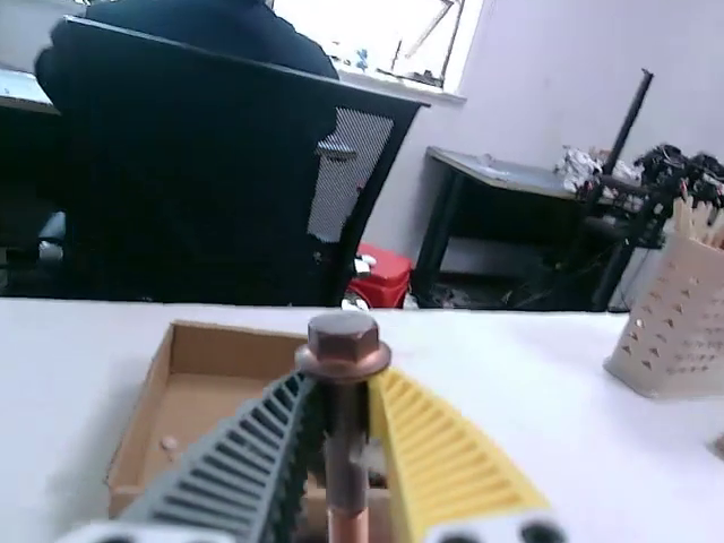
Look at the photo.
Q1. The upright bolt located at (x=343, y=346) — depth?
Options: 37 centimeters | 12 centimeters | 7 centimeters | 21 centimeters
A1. 12 centimeters

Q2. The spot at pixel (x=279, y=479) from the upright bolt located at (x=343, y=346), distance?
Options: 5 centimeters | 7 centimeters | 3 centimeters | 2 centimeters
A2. 3 centimeters

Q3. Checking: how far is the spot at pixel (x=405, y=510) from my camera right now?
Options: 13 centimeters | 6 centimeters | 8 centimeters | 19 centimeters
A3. 8 centimeters

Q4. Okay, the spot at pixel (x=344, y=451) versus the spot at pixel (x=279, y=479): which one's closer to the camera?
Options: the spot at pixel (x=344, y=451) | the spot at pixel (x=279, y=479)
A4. the spot at pixel (x=279, y=479)

